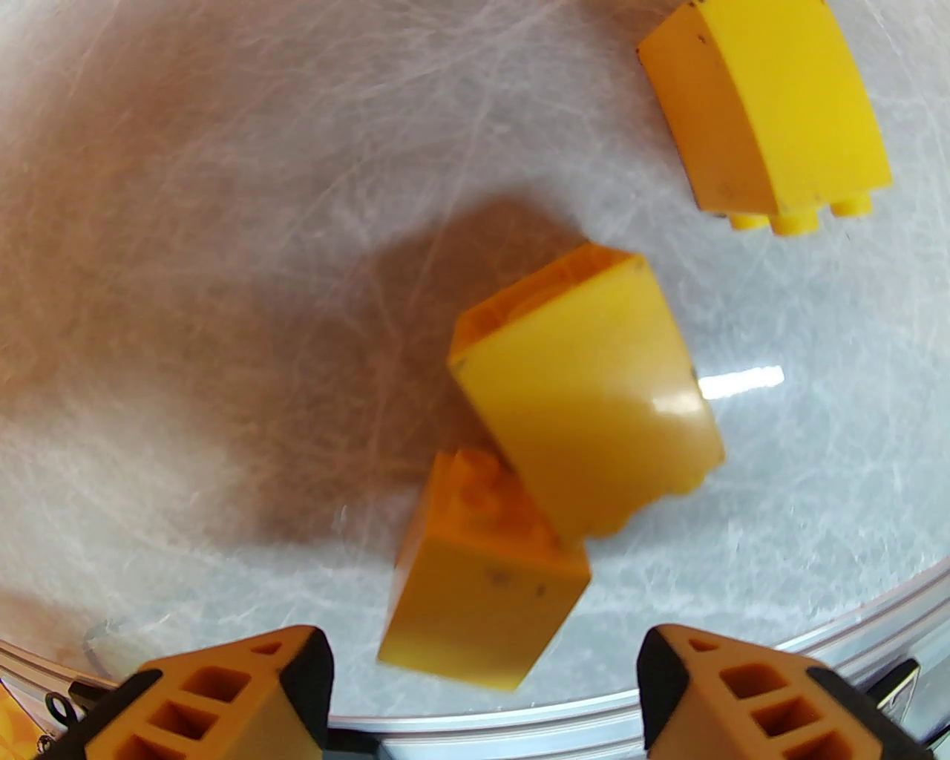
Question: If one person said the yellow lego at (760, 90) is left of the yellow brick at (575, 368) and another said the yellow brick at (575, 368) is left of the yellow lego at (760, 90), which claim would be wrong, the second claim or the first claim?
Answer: the first claim

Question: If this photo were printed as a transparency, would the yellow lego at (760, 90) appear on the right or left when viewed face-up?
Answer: right

